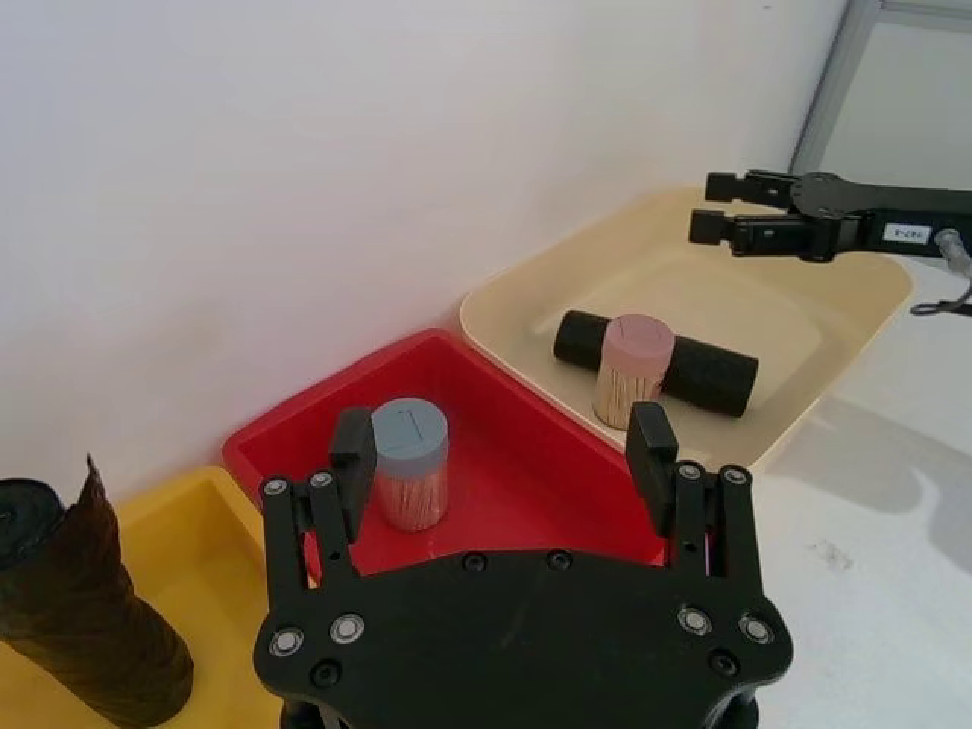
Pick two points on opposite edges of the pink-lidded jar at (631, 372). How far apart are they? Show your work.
Real size ≈ 5.1 cm
Opposite edges: (599, 364), (663, 380)
Apparent size = √((663 − 599)² + (380 − 364)²) = 66 px
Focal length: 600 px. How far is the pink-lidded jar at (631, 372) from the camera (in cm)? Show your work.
Distance from the camera = focal length × real size ÷ apparent size = 600 × 5.1 ÷ 66 = 46.4 cm
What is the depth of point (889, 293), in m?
0.551
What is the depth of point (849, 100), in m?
0.804
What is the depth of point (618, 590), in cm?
11.0
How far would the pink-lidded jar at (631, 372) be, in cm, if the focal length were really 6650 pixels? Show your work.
Distance from the camera = focal length × real size ÷ apparent size = 6650 × 5.1 ÷ 66 = 513.9 cm
